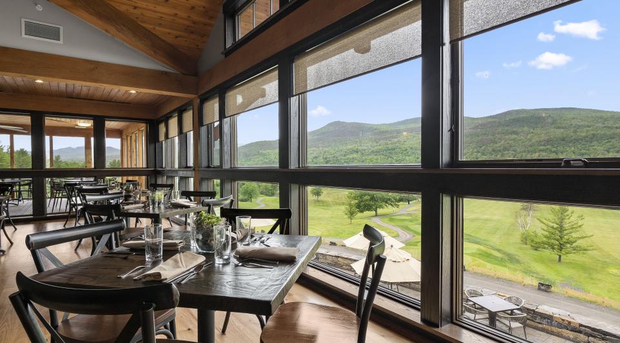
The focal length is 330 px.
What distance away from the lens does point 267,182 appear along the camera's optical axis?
3855mm

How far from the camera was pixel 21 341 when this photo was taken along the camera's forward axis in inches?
85.0

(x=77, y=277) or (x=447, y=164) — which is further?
(x=447, y=164)

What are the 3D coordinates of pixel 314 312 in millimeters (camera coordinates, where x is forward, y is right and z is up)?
(1650, 24, -702)

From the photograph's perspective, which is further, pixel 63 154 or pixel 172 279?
pixel 63 154

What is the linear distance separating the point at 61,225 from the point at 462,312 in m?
7.42

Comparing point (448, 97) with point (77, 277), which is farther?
point (448, 97)

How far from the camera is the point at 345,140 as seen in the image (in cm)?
299

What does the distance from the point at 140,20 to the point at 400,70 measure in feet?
14.8

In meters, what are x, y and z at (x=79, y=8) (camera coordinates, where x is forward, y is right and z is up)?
(4.59, -3.21, 2.27)

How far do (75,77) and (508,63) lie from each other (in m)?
5.61

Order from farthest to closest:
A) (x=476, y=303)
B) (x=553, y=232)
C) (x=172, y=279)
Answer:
(x=476, y=303), (x=553, y=232), (x=172, y=279)

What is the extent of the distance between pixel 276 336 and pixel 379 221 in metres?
1.47

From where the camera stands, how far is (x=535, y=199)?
5.24 feet

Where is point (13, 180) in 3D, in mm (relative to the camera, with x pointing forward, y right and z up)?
(7059, -6343, -200)

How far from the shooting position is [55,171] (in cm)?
732

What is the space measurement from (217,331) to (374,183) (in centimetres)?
153

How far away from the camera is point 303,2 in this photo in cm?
317

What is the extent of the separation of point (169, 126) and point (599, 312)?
7.85m

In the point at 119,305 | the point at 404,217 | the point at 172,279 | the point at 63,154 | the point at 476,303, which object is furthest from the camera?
the point at 63,154

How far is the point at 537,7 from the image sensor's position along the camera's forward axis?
5.21 feet

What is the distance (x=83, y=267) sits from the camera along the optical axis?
54.6 inches

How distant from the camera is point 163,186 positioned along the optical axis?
580 centimetres
